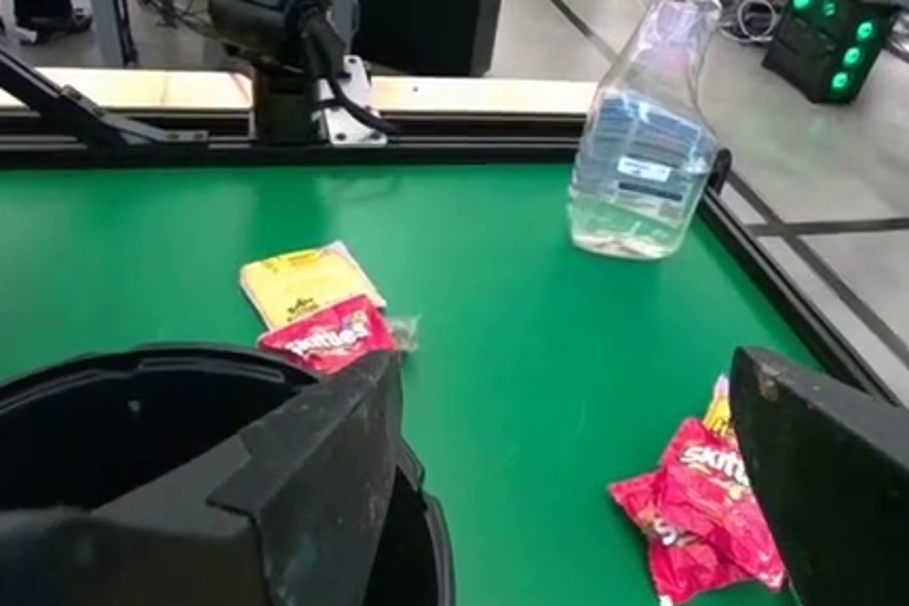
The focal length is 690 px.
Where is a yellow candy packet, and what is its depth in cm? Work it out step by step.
Location: (302, 281)
Edge pixels: (247, 296), (363, 273)
Apparent size = √((363 − 247)² + (296 − 273)²) = 118 px
True size ≈ 8.0 cm
Depth = focal length × true size / apparent size = 690 × 8.0 / 118 = 46.8 cm
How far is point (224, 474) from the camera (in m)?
0.066
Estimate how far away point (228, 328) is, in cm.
43.9
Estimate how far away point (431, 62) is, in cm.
265.0
